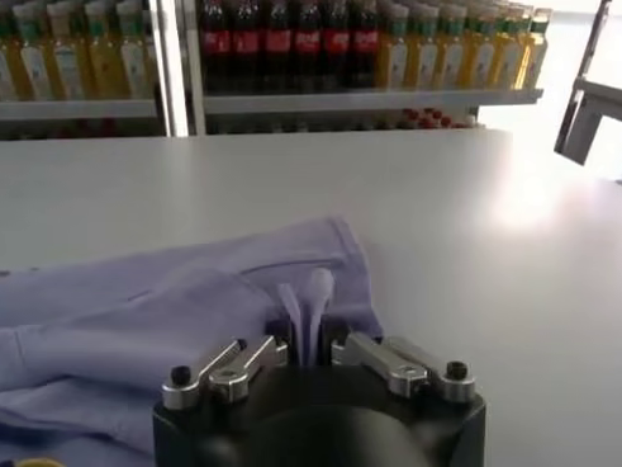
A straight line from the spot at (511, 117) to the shirt at (139, 317) would be 1.767 metres long.
The front-to-back separation from the spot at (114, 65) back to the spot at (511, 117) is 0.733 metres.
Along the camera's viewing axis, the spot at (531, 59) is 1.080 metres out.
Seen from the camera, the shirt at (139, 317) lies at a depth of 0.226 metres.
The vector from the spot at (114, 65) to the spot at (525, 297) has a length of 0.988 metres.
Taking depth into account, the spot at (531, 59) and the spot at (558, 432) are 1.127 metres apart.
The distance from the spot at (617, 149) to the spot at (513, 74) is 1.354 metres.
